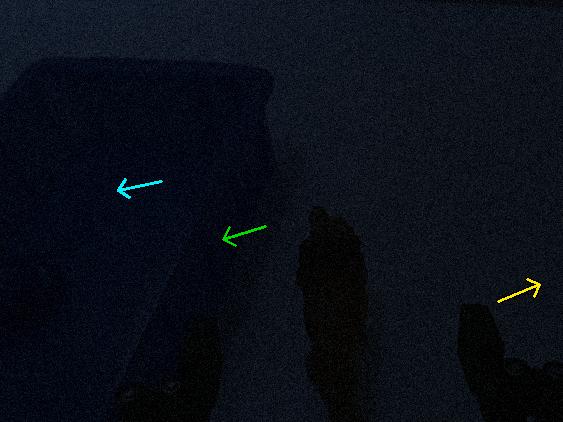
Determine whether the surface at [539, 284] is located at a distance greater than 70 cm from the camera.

No

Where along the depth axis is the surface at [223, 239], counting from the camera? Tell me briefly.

Approximately 33.3 cm.

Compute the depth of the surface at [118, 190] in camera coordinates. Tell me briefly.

Somewhere near 41.0 cm.

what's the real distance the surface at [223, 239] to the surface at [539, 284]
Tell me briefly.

Just about 17.9 cm.

